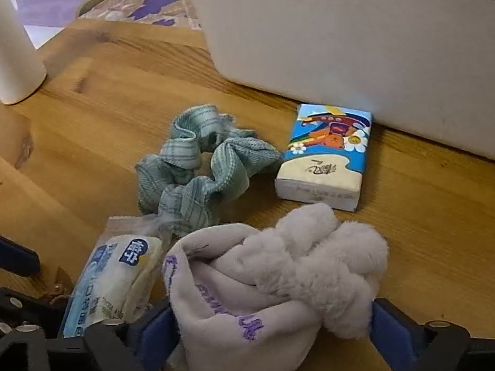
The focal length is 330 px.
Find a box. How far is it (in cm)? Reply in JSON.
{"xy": [322, 166], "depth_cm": 16.0}
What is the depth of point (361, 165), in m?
0.158
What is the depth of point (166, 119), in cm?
21.0
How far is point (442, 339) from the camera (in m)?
0.079
